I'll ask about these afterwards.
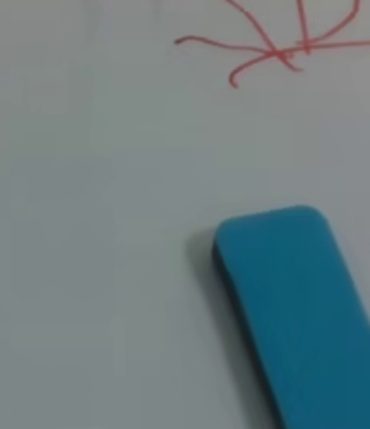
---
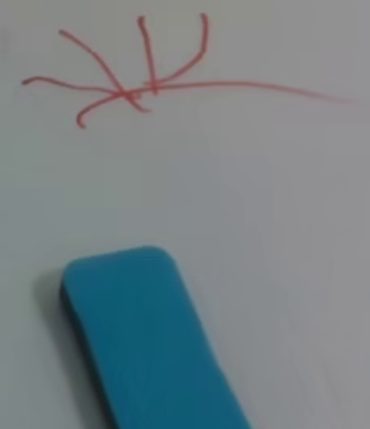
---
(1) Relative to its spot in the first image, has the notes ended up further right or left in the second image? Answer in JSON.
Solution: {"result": "left"}
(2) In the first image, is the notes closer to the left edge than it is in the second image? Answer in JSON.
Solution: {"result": "no"}
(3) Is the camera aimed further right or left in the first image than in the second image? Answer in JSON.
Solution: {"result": "left"}
